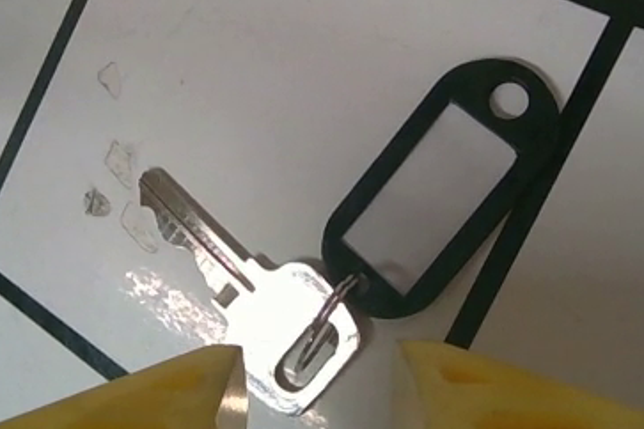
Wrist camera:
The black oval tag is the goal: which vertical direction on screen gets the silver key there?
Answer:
Up
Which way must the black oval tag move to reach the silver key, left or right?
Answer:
Left
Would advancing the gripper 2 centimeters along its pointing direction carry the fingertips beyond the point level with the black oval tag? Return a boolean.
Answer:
False
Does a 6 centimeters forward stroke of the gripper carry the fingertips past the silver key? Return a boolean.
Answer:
True
